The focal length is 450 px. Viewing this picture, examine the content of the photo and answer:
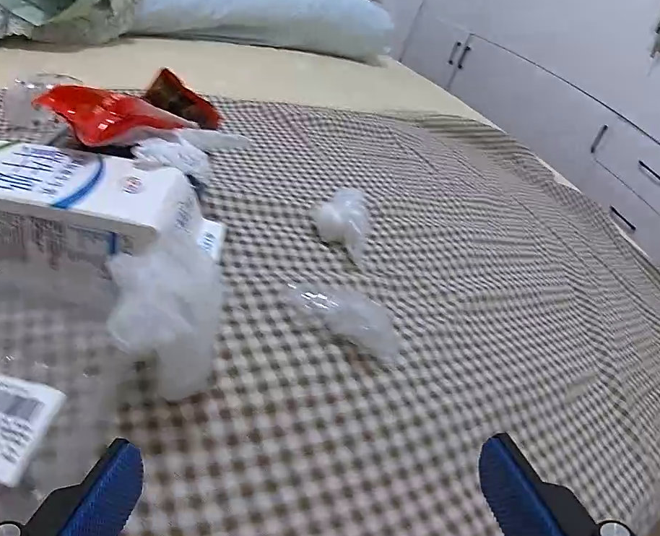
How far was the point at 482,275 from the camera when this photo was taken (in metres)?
0.450

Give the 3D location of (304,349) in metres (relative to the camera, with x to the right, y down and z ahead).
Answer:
(-0.016, 0.051, 0.276)

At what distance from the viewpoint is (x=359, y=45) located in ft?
4.183

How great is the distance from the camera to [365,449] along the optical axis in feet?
0.752

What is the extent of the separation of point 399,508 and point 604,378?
0.303 meters

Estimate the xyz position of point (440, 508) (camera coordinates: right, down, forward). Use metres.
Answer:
(0.061, 0.128, 0.211)

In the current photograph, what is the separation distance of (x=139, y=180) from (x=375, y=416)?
193mm

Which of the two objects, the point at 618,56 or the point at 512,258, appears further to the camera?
the point at 618,56

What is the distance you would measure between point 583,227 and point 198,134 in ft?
2.482

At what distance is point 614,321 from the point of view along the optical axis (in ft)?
1.636

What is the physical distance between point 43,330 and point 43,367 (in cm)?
2.8

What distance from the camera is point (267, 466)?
201mm

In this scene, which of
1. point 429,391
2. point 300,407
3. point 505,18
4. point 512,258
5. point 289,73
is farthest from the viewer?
point 505,18

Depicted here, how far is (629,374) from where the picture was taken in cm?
41.0

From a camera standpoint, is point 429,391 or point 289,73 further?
point 289,73

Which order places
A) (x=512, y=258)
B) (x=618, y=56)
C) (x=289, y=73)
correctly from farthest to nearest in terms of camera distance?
1. (x=618, y=56)
2. (x=289, y=73)
3. (x=512, y=258)

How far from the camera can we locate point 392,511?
7.94 inches

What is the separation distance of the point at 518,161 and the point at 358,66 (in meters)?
0.596

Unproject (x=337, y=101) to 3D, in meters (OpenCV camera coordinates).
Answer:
(0.017, -0.329, 0.838)

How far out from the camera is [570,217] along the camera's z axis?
78.6cm

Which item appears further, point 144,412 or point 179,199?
point 179,199

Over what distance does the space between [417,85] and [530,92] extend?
0.657 m

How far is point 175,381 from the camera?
19.8 centimetres
